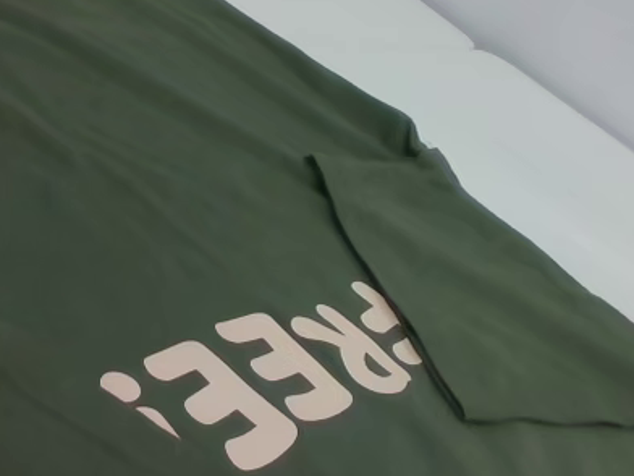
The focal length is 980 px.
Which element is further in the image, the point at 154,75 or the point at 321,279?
the point at 154,75

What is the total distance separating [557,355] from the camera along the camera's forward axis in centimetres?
46.5

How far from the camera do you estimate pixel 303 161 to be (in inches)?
20.05

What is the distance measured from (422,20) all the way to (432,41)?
0.189ft

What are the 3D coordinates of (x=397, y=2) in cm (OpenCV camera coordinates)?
(7.2, -21.4, 91.1)

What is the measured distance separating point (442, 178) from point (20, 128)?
0.796 feet

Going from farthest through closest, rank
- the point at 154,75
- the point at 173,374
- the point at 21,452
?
the point at 154,75 → the point at 173,374 → the point at 21,452

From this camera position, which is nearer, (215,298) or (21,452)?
(21,452)

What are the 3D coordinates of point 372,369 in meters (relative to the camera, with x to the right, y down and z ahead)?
(0.022, 0.052, 0.387)

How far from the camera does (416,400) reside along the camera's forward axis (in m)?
0.385

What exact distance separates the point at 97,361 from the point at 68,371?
12 mm

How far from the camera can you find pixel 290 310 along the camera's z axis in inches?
15.47

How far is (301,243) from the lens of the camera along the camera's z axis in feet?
1.448

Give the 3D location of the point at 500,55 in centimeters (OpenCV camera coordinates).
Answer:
(17.0, -16.9, 93.4)

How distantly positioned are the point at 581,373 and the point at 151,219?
0.212 meters

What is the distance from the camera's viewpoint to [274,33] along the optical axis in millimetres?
677

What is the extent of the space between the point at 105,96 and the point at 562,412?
252 mm

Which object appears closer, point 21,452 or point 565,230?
point 21,452

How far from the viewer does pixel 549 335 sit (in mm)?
474

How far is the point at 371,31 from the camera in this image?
796 mm

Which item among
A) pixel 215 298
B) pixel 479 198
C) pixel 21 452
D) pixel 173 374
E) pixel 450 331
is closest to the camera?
pixel 21 452

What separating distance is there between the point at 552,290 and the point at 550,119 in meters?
0.360

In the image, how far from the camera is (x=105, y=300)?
34.2cm
